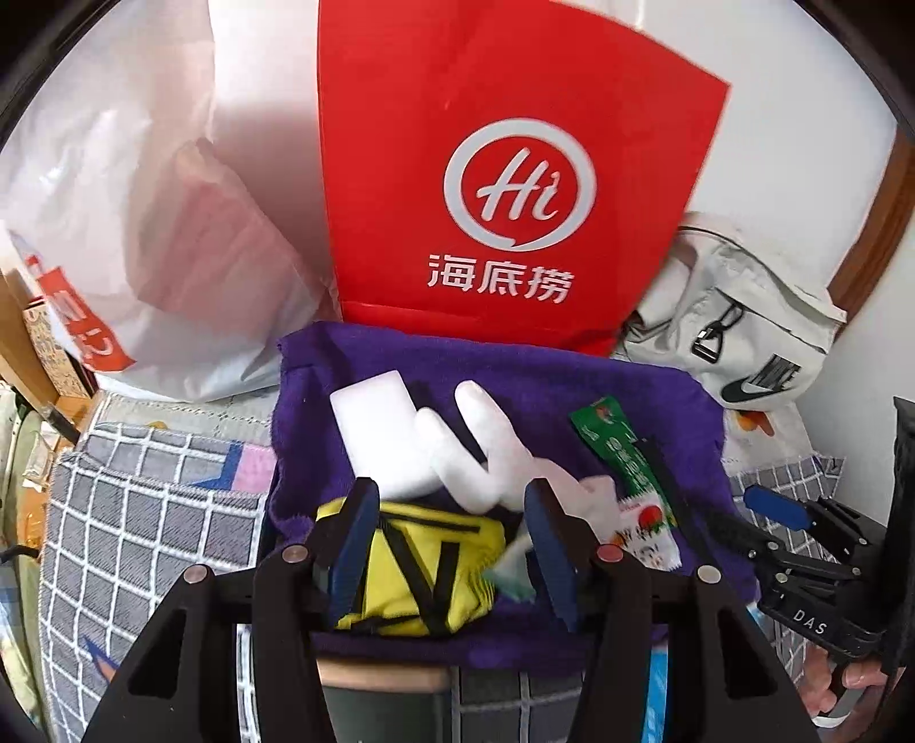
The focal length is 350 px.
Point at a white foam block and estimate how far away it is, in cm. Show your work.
Location: (373, 411)
Endpoints: (348, 454), (415, 430)
Size in pixels = √((415 − 348)² + (454 − 430)²) = 71 px
True size ≈ 4.3 cm
Distance = focal length × true size / size in pixels = 350 × 4.3 / 71 = 21.2 cm
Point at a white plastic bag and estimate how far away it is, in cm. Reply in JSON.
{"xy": [172, 284], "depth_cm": 13.3}
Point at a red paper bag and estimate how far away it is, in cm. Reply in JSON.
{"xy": [513, 153], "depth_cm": 14.9}
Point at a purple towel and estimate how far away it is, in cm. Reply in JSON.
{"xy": [538, 385], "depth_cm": 27.4}
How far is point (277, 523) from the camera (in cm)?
16.8
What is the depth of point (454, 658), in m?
0.139
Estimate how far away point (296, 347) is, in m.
0.217
